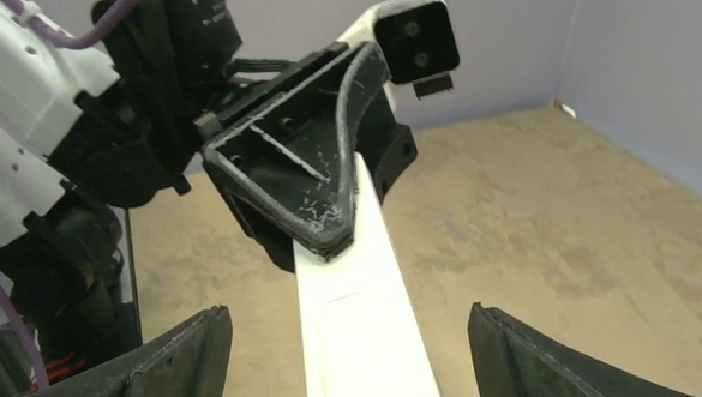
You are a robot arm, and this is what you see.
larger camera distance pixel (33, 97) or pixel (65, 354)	Pixel (65, 354)
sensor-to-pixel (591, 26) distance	84 cm
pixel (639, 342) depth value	49 cm
